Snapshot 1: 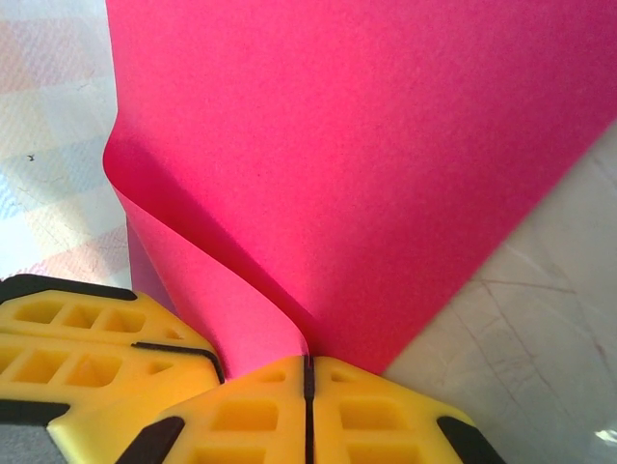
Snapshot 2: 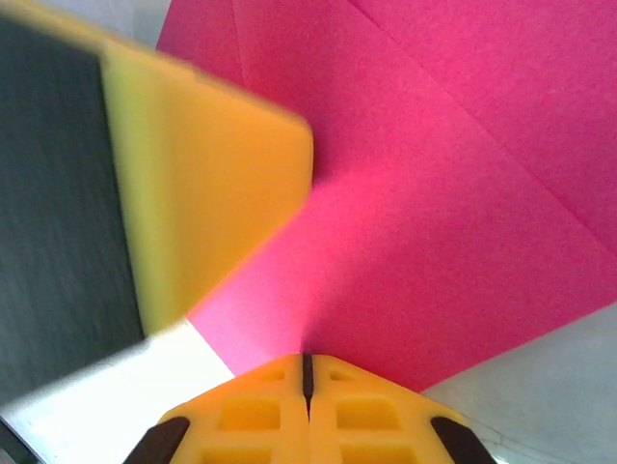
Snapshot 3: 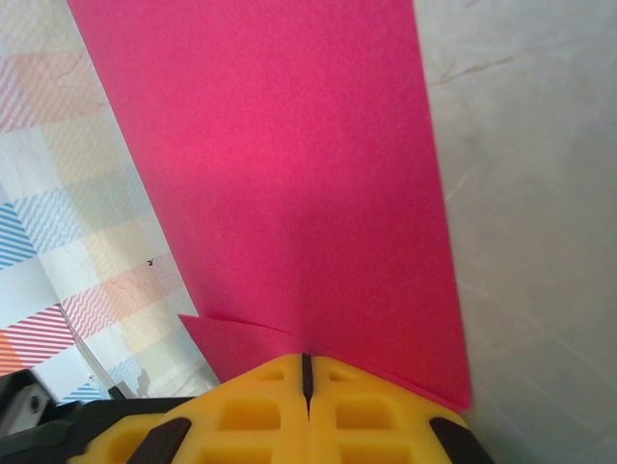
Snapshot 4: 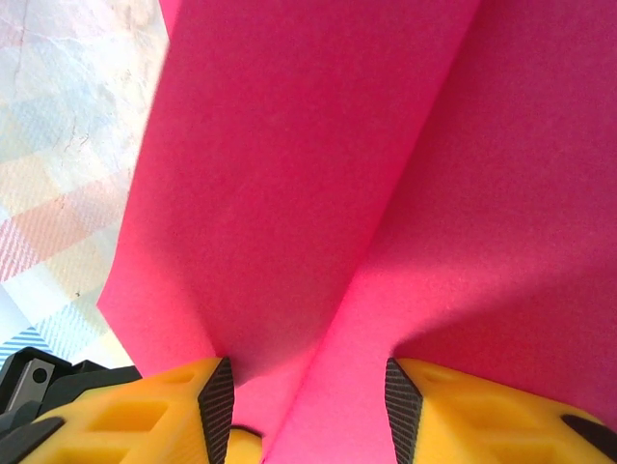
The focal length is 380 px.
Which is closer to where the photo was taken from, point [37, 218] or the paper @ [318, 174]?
the paper @ [318, 174]

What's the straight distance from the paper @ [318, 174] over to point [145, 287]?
5.3 cm

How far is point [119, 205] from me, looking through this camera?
14.4 cm

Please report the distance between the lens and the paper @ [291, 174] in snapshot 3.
7.0 cm

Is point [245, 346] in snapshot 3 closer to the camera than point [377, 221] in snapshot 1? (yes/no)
no

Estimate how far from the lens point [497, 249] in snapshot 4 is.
6.1 cm

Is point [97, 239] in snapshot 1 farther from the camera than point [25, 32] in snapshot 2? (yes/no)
yes

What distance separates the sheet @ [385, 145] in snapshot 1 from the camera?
5.6 cm

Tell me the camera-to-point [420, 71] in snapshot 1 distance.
4.8 cm

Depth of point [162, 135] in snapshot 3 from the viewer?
9.9 cm

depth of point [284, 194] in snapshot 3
7.4 cm

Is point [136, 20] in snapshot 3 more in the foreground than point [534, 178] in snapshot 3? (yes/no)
no

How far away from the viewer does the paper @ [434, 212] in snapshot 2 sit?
6.4 cm

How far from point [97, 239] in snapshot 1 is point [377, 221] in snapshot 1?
14.5 cm

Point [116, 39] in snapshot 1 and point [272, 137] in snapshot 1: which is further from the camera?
point [116, 39] in snapshot 1

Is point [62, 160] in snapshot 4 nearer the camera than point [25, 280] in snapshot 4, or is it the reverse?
point [62, 160] in snapshot 4

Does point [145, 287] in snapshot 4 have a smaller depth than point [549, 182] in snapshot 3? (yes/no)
no

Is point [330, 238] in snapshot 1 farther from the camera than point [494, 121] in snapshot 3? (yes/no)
yes

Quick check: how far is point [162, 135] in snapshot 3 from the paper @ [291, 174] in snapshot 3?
4.7 cm

